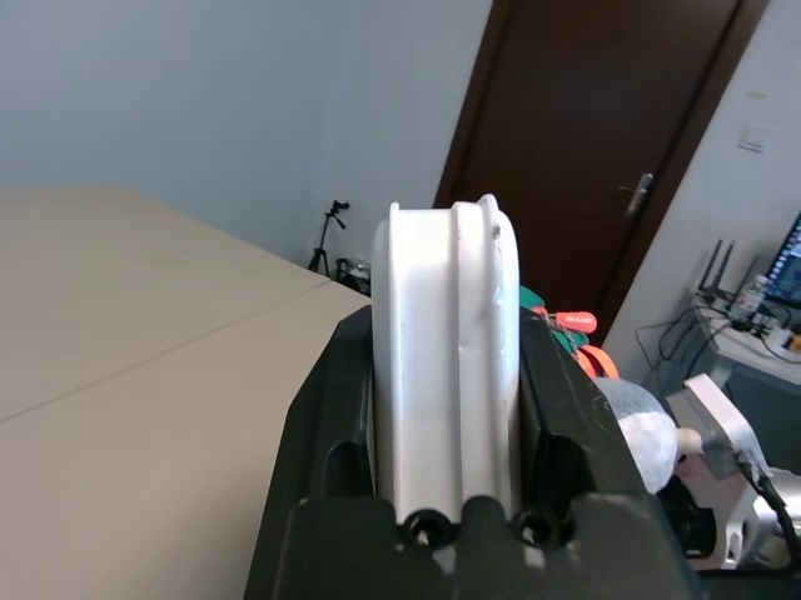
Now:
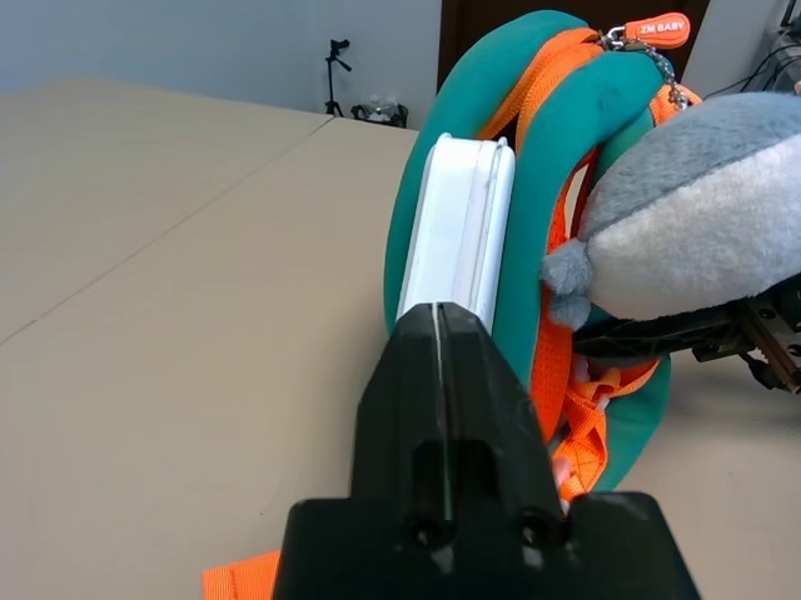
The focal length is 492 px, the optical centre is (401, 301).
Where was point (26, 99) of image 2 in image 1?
[70, 196]
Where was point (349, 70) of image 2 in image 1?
[343, 228]
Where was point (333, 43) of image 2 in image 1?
[335, 203]
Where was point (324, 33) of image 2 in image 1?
[330, 193]
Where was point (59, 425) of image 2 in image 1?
[48, 517]
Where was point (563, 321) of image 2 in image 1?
hidden
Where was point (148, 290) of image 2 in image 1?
[151, 402]
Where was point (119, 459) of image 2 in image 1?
[100, 562]
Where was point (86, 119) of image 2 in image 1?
[121, 227]
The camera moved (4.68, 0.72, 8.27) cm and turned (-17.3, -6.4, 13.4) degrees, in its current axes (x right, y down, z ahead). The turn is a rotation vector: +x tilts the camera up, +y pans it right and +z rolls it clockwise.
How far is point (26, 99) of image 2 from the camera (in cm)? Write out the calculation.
In image 1: (70, 196)
Lens distortion: small
With the camera's turn undone = (70, 196) rotated by (17.3, 6.4, -13.4) degrees = (87, 120)
Shift in x = 87 − 26 = 61 px
Pixels from centre = 87 − 401 = -314 px
Depth = (focal length × move right − pixels from centre × move ahead) / shift = (492 × 4.68 − (-314) × 8.27) / 61 = (2302.56 − (-2596.78)) / 61 = 4899.34 / 61 = 80.3 cm
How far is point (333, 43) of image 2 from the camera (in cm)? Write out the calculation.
In image 1: (335, 203)
Lens distortion: small
With the camera's turn undone = (335, 203) rotated by (17.3, 6.4, -13.4) degrees = (345, 51)
Shift in x = 345 − 333 = 12 px
Pixels from centre = 345 − 401 = -56 px
Depth = (focal length × move right − pixels from centre × move ahead) / shift = (492 × 4.68 − (-56) × 8.27) / 12 = (2302.56 − (-463.12)) / 12 = 2765.68 / 12 = 230.5 cm
